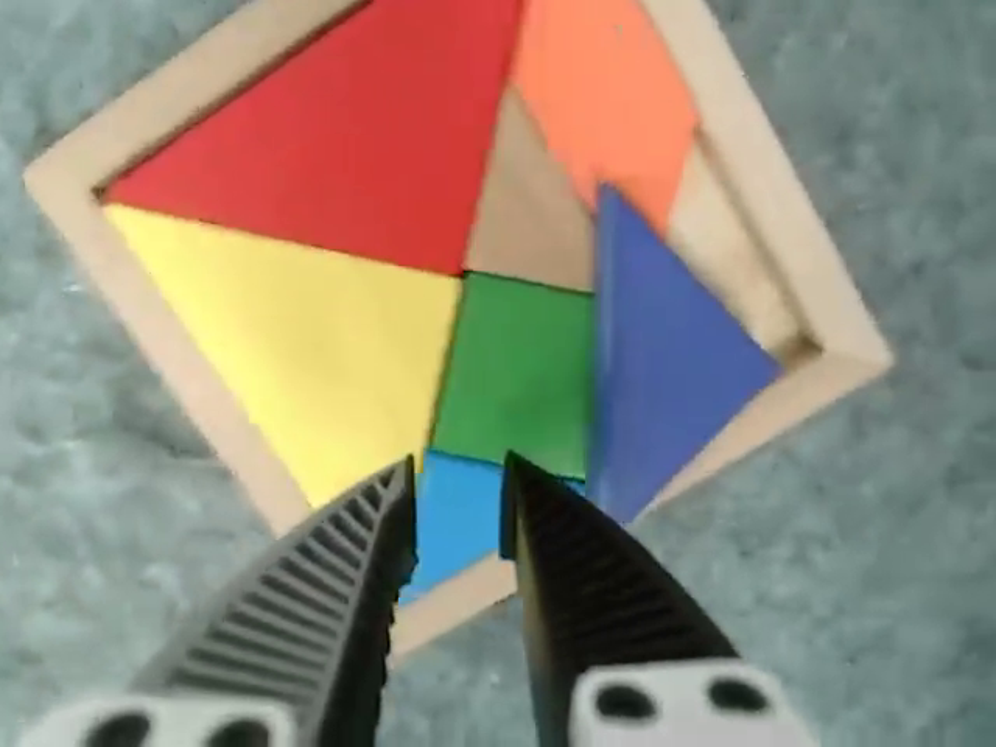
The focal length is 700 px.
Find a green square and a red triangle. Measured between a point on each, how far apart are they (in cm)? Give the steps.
Green square: at (517, 388), depth ≈ 12.5 cm
Red triangle: at (354, 148), depth ≈ 11.5 cm
Offset across the image ≈ 4.8 cm
Depth offset = 12.5 - 11.5 = 1.0 cm
Total distance = sqrt(offset across the image^2 + depth offset^2) = sqrt(4.8^2 + 1.0^2) = 4.9 cm
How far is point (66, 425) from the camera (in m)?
0.132
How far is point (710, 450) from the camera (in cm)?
13.1
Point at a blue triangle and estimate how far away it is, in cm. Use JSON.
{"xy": [679, 366], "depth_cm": 12.5}
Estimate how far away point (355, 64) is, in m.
0.111
